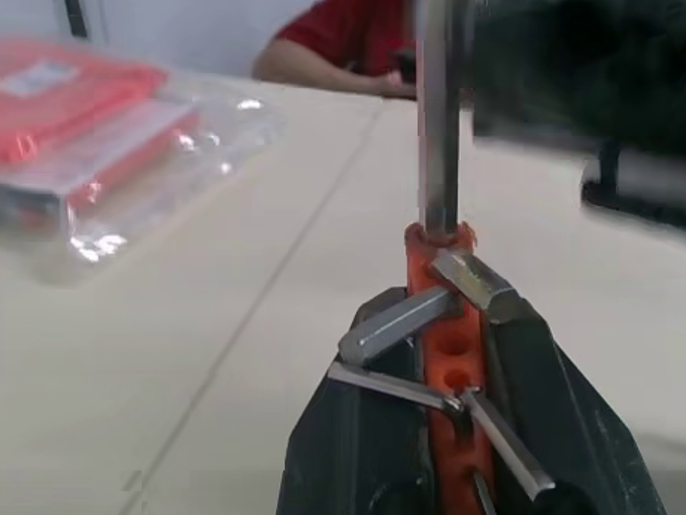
Distance of the surface at <628, 123> from the lens?
[A] 103 mm
[B] 47 mm
=> [A] 103 mm
For the log: distance between the hex key holder at <448, 347> and the surface at <603, 114>?
[A] 57 mm
[B] 36 mm
[C] 22 mm
=> [A] 57 mm
I'd like the distance from the camera to the hex key holder at <448, 347>.
[A] 723 mm
[B] 77 mm
[C] 163 mm
[D] 343 mm
=> [B] 77 mm
